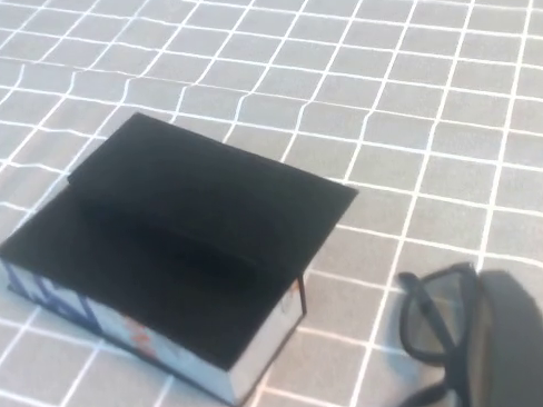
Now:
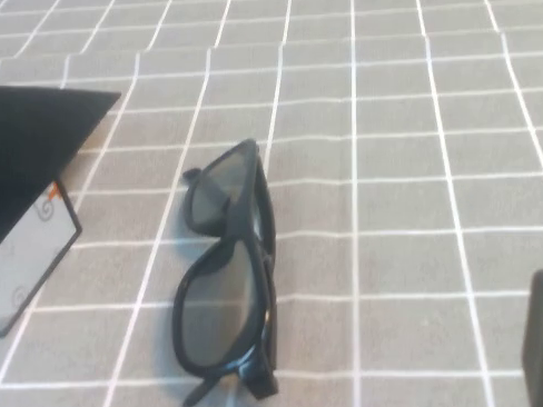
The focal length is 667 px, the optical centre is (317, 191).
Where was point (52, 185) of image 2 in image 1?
[295, 281]
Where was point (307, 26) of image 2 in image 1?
[532, 112]
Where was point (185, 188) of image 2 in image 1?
[398, 290]
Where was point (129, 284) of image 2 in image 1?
[344, 385]
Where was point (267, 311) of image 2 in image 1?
out of view
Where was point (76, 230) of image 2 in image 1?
[302, 313]
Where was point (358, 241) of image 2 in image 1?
out of view
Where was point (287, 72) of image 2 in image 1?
[506, 170]
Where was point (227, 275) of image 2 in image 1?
[432, 404]
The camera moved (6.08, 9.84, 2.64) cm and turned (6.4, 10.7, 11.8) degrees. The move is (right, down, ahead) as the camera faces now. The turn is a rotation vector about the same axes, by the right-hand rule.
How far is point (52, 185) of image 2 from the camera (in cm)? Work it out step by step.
In image 1: (295, 281)
Lens distortion: small
With the camera's turn undone = (295, 281) rotated by (-6.4, -10.7, -11.8) degrees = (195, 377)
Parallax in y = 377 - 185 = 192 px
Pixels from centre = 377 - 191 = 186 px
Depth = (focal length · move down - pixels from centre · move ahead) / parallax = (667 · 9.84 - 186 · 2.64) / 192 = (6563.28 - 491.04) / 192 = 6072.24 / 192 = 31.6 cm
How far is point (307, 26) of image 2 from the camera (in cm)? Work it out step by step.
In image 1: (532, 112)
Lens distortion: small
With the camera's turn undone = (532, 112) rotated by (-6.4, -10.7, -11.8) degrees = (388, 160)
Parallax in y = 160 - 26 = 134 px
Pixels from centre = 160 - 191 = -31 px
Depth = (focal length · move down - pixels from centre · move ahead) / parallax = (667 · 9.84 - (-31) · 2.64) / 134 = (6563.28 - (-81.84)) / 134 = 6645.12 / 134 = 49.6 cm
